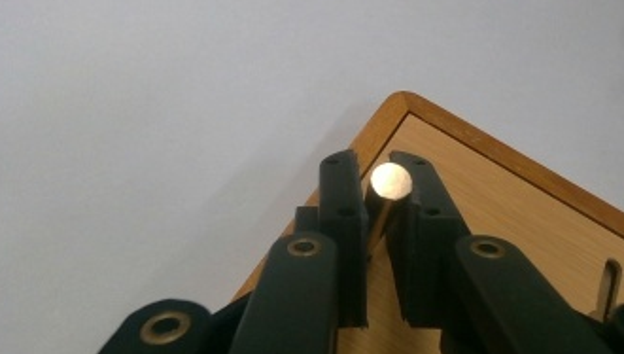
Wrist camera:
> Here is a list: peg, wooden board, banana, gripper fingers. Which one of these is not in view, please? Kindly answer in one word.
Banana
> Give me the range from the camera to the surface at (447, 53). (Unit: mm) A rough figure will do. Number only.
180
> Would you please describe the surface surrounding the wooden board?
It is a plain, pale grey surface.
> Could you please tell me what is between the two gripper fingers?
A shiny, gold-coloured peg with a round end is between the gripper fingers.
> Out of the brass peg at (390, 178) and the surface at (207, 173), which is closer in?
brass peg at (390, 178)
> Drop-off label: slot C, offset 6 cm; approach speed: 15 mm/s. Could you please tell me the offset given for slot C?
6 cm
